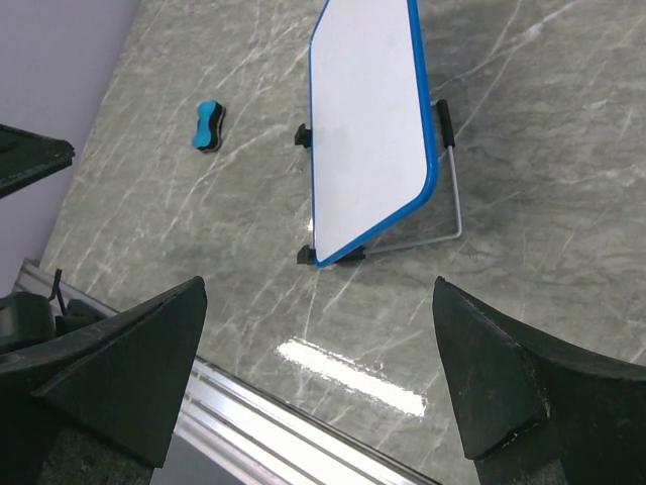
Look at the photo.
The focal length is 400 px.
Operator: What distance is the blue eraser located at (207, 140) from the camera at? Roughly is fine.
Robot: 22 inches
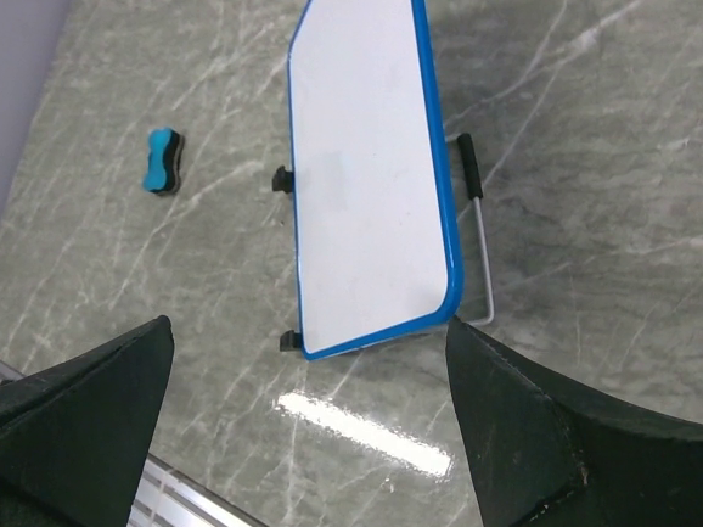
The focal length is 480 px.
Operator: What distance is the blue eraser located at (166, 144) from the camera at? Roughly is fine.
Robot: 21 inches
